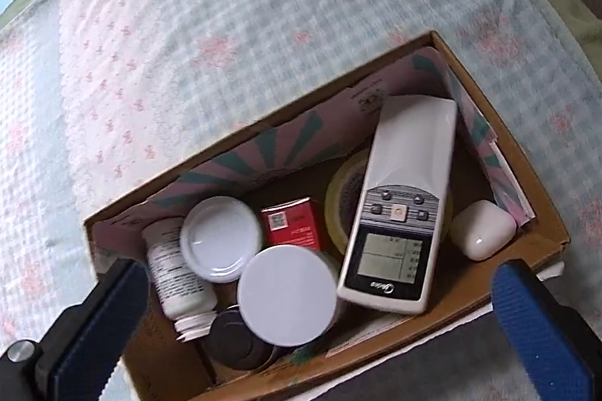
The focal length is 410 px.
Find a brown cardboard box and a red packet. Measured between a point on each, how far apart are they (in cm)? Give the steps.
Brown cardboard box: at (474, 281), depth ≈ 23.6 cm
Red packet: at (293, 222), depth ≈ 31.1 cm
Offset across the image ≈ 12.2 cm
Depth offset = 31.1 − 23.6 = 7.5 cm
Total distance = √(offset across the image² + depth offset²) = √(12.2² + 7.5²) = 14.3 cm
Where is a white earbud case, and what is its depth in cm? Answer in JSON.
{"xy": [483, 229], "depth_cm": 26.5}
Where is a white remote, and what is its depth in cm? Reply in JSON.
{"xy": [400, 206], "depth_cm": 25.8}
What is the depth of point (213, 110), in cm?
40.5
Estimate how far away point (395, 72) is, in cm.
28.3
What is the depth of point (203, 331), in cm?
30.5
